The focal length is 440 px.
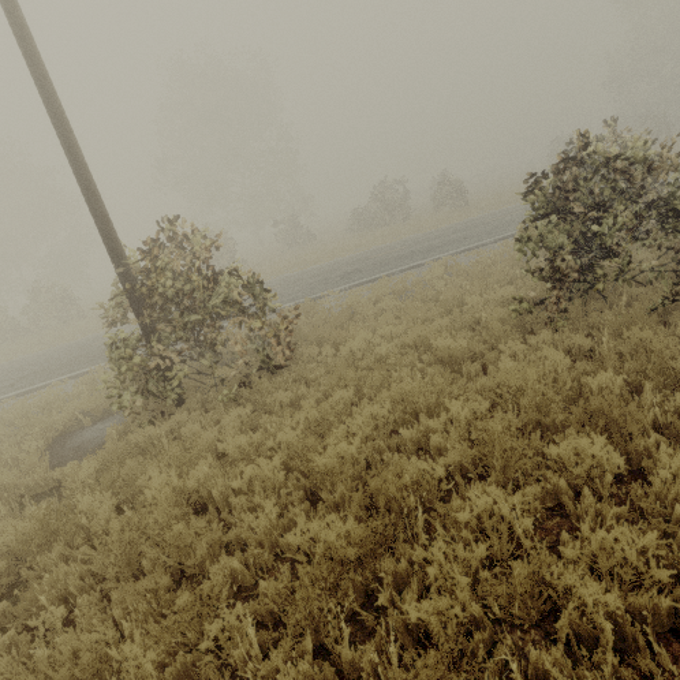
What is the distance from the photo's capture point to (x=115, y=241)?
7768mm

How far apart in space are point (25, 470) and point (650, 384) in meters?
10.7

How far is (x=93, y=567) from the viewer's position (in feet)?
16.9

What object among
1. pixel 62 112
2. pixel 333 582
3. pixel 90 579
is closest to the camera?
pixel 333 582

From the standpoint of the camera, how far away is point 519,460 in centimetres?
457

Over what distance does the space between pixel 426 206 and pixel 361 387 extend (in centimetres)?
3181

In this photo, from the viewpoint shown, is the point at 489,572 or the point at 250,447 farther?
the point at 250,447

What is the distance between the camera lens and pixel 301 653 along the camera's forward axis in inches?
141

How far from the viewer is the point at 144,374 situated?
836 cm

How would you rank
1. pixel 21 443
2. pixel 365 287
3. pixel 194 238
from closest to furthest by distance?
pixel 194 238
pixel 21 443
pixel 365 287

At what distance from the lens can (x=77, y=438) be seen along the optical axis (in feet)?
32.5

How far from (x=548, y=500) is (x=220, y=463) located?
4.67m

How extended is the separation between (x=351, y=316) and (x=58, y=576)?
25.6ft

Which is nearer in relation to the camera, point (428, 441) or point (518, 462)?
point (518, 462)

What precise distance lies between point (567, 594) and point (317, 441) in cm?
311

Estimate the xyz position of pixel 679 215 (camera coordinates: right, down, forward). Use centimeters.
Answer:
(511, -189, 625)

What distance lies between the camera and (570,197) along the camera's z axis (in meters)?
6.80

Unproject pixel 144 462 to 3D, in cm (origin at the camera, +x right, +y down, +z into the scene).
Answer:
(-296, 183, 692)

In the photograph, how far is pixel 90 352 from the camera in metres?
16.1

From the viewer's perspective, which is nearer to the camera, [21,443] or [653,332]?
[653,332]

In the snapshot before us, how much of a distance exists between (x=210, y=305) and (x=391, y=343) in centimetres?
351

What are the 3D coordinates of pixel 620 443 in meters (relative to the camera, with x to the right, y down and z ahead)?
(2.88, 1.04, 4.44)
